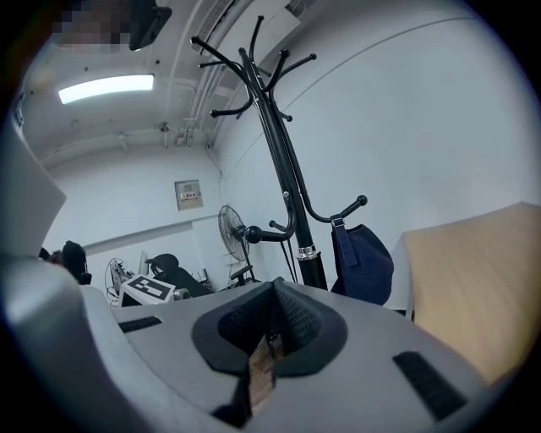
Prompt: quick q: the spot at (354, 171) under 500 millimeters from the cam?
Response: No.

Prompt: Find the coat stand and give the pixel.
Response: (283, 186)

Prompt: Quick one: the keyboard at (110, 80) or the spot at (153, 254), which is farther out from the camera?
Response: Keyboard not found.

Prompt: Between the spot at (244, 221) and the spot at (330, 184), how far is it in millimeters?
Response: 1588 millimeters.

